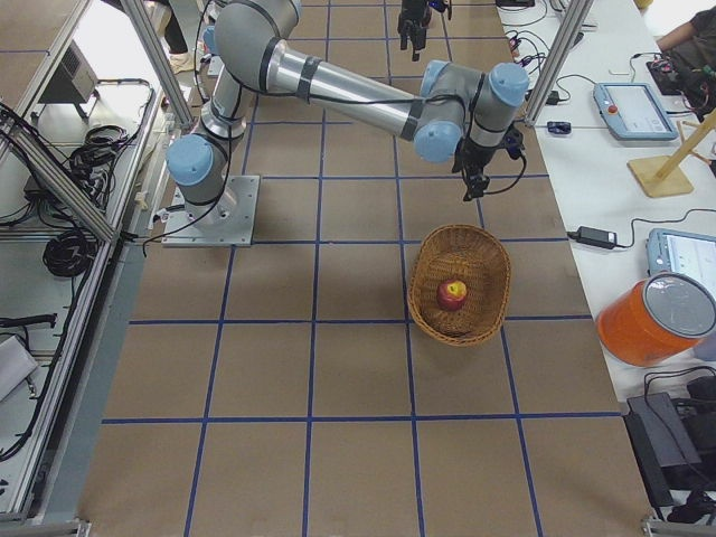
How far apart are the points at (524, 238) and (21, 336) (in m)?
1.993
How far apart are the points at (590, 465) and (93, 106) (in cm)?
285.5
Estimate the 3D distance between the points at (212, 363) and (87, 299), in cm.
117.0
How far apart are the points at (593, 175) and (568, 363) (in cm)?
73.0
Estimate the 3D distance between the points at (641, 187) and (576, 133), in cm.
29.5
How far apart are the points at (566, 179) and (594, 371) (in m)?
0.687
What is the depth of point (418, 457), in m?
0.908
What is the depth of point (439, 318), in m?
1.052
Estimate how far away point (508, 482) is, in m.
0.880
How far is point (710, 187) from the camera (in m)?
1.369
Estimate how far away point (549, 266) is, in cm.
113.5
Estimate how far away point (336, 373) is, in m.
1.000
